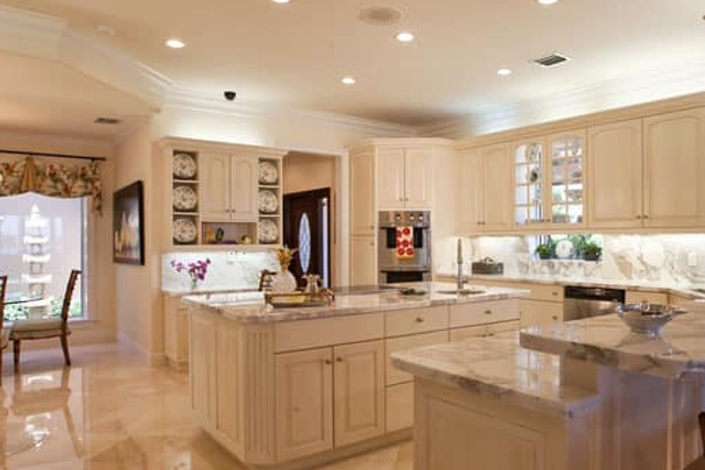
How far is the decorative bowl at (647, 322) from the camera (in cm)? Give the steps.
Endpoints: (618, 306), (683, 313)
Physical size ~ 18.1 cm
Size in pixels = sqrt((683 - 618)**2 + (313 - 306)**2) = 65 px
Focal length ~ 570 px
Depth = focal length * physical size / size in pixels = 570 * 18.1 / 65 = 158.7 cm
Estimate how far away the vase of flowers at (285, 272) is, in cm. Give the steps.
Endpoints: (285, 247), (284, 292)
Physical size ~ 27.4 cm
Size in pixels = sqrt((285 - 284)**2 + (292 - 247)**2) = 45 px
Depth = focal length * physical size / size in pixels = 570 * 27.4 / 45 = 347.1 cm
